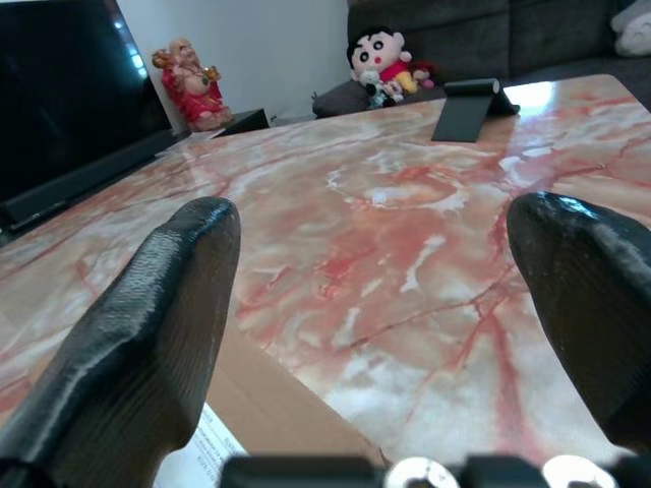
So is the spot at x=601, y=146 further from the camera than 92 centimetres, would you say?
no

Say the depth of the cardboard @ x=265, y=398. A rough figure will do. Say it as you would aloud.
twenty-four centimetres

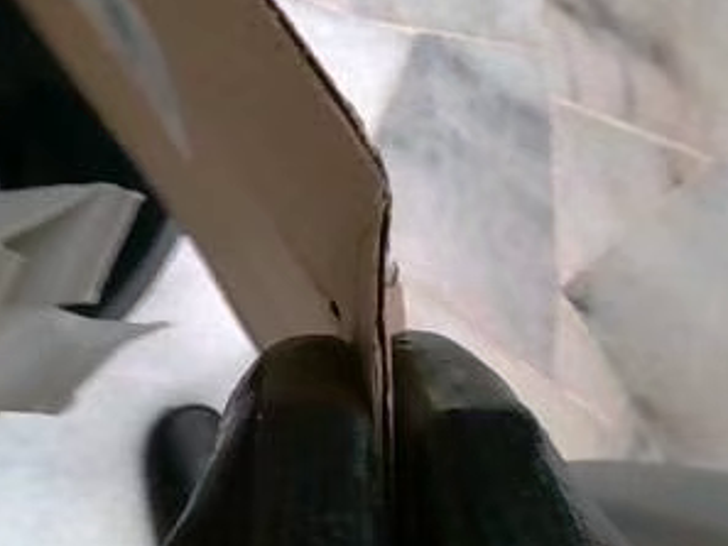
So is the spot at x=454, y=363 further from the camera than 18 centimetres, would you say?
no

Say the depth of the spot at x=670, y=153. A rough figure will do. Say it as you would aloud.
ninety-eight centimetres

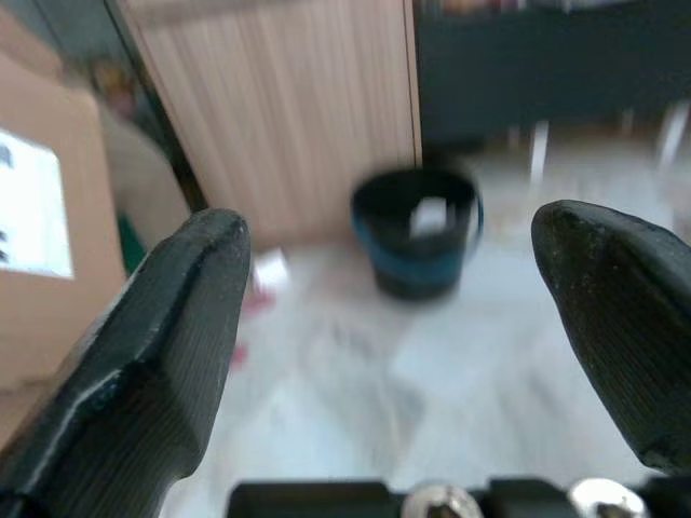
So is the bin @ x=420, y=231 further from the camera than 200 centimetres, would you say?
no

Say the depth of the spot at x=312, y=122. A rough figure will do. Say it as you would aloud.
one hundred five centimetres

